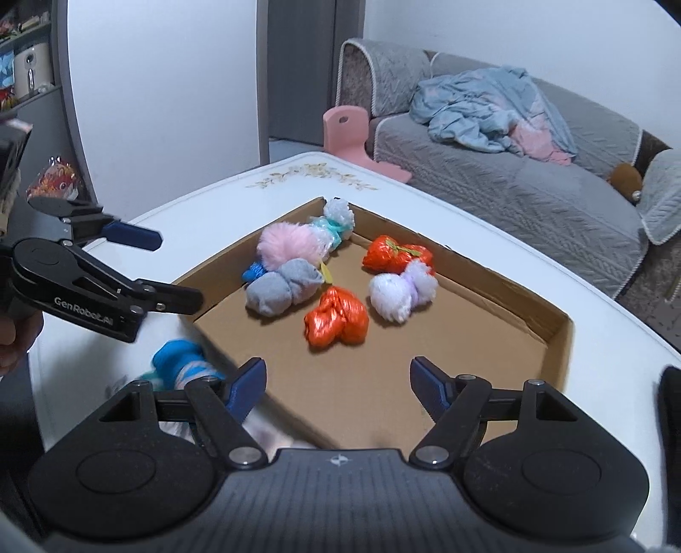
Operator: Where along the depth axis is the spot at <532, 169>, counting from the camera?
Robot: approx. 0.824 m
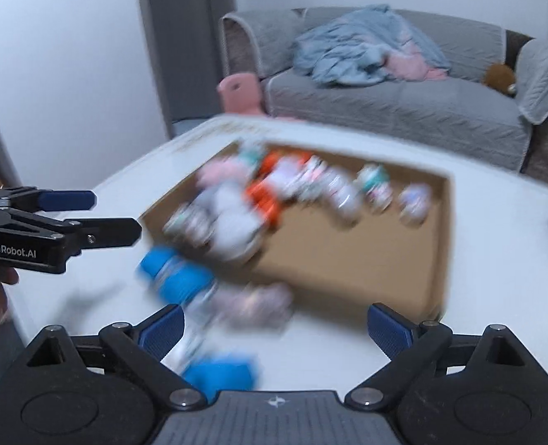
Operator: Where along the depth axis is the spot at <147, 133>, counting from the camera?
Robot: approx. 1.257 m
